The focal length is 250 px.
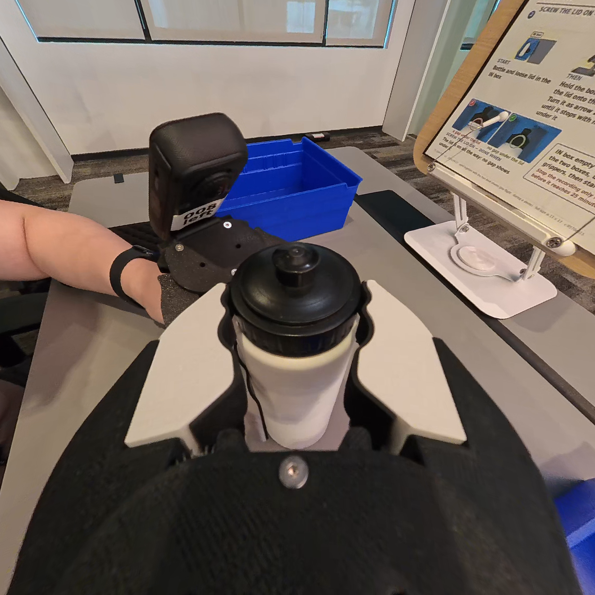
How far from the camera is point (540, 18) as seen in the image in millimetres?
285

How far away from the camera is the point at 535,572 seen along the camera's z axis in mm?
41

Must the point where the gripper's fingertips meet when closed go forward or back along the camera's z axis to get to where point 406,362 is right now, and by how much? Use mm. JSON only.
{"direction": "back", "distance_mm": 65}

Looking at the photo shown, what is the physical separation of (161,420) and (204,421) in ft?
0.035

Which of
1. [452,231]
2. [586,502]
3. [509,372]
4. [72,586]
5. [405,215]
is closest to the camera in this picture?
[72,586]

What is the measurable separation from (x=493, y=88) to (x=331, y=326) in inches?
16.94

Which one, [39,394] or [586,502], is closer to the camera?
[586,502]

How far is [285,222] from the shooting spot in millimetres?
420

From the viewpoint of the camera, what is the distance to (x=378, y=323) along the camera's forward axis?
0.320 feet

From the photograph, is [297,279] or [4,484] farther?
[4,484]

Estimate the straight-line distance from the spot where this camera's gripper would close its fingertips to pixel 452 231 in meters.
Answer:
0.499

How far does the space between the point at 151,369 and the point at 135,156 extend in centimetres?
303.3

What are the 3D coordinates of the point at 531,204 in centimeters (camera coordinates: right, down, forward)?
(27.5, -10.9, 29.3)

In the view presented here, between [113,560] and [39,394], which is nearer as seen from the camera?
[113,560]

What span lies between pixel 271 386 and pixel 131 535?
0.329 ft

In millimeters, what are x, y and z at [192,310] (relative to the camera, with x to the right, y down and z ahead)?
(-44, 5, 105)

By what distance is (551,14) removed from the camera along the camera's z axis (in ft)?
0.908

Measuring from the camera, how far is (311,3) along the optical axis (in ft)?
7.167

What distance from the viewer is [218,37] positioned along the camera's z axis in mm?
2095

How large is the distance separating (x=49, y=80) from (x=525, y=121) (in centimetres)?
296.4

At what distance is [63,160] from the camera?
2.016m

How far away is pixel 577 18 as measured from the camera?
0.261 meters

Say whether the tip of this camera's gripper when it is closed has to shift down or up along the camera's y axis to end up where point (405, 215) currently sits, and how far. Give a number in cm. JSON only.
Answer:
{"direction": "up", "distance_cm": 17.3}

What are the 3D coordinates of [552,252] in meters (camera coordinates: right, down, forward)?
(0.288, -0.051, 0.283)

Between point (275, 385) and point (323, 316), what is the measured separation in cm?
5.7

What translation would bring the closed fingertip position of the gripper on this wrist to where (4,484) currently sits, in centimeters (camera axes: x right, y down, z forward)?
(-26.6, 17.7, 8.2)

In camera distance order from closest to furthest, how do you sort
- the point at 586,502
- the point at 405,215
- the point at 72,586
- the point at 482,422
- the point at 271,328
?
1. the point at 72,586
2. the point at 482,422
3. the point at 271,328
4. the point at 586,502
5. the point at 405,215
